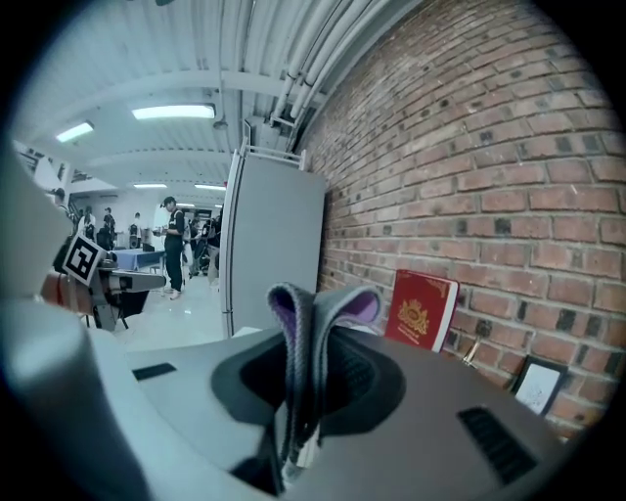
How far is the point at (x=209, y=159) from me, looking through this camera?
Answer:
That's 2.494 meters.
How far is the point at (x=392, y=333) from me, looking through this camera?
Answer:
That's 0.373 meters.
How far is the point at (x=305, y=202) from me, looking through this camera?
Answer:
That's 0.835 meters.
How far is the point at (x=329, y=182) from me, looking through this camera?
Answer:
That's 0.991 meters.
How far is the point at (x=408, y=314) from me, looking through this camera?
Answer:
That's 0.330 meters.
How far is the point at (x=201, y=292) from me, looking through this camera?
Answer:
That's 2.346 meters.
